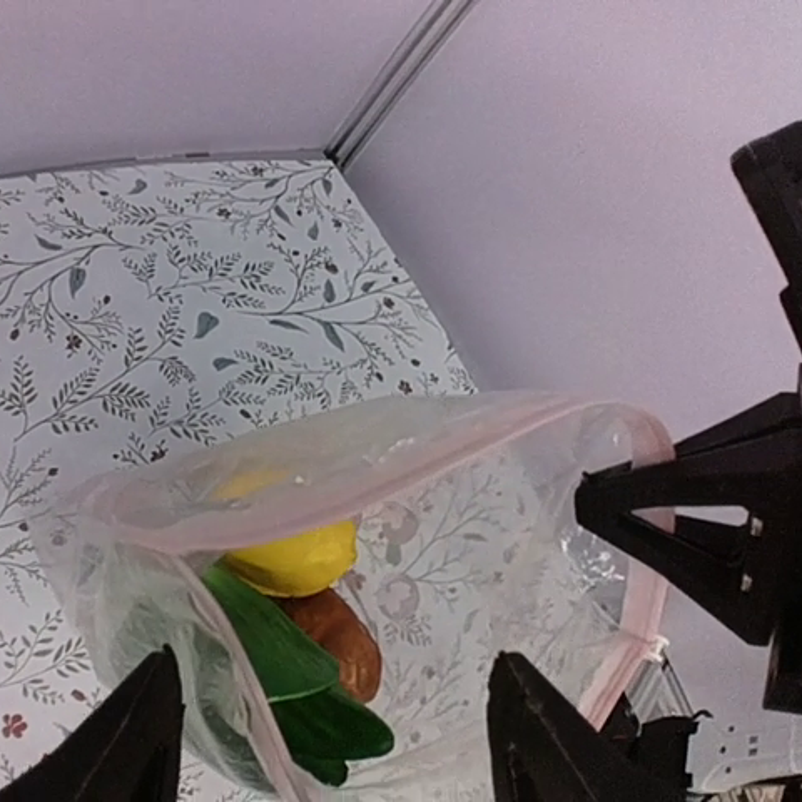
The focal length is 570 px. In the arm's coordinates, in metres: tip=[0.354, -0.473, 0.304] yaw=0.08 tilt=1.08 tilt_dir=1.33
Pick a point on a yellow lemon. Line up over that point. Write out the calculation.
Yellow lemon: pixel (293, 560)
Where the gripper would land: (100, 684)
Gap right in the image ≈ 0.061 m
Gap up in the image ≈ 0.063 m
Image right, in the arm's axes = (cos(yaw), sin(yaw)) = (cos(0.08), sin(0.08)) = (0.997, 0.080)
Image up, in the arm's axes = (-sin(yaw), cos(yaw)) = (-0.080, 0.997)
Move = gap right * image right + gap up * image up = 0.061 * (0.997, 0.080) + 0.063 * (-0.080, 0.997) = (0.056, 0.068) m
Goal = tip + move = (0.354, -0.473) + (0.056, 0.068) = (0.410, -0.405) m
Length of the move = sqrt(0.056^2 + 0.068^2) = 0.088 m
Lined up to begin with (within 0.02 m)? 0.088 >= 0.02, so no
